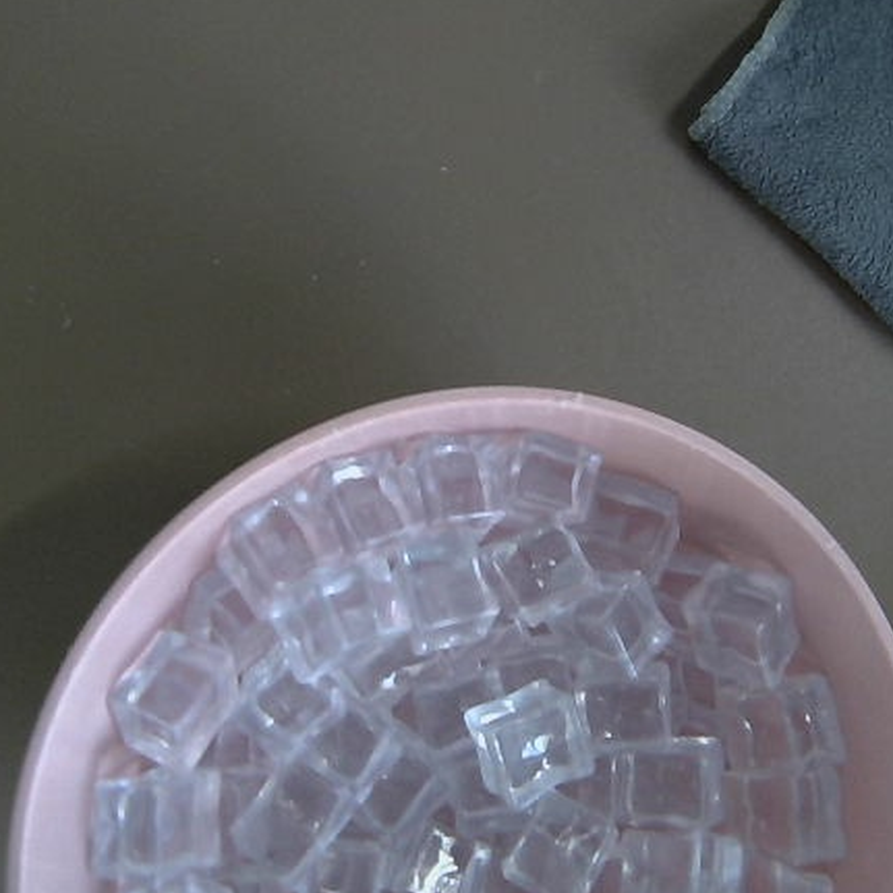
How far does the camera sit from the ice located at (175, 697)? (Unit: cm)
I'd estimate 23 cm.

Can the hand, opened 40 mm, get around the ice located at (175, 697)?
yes

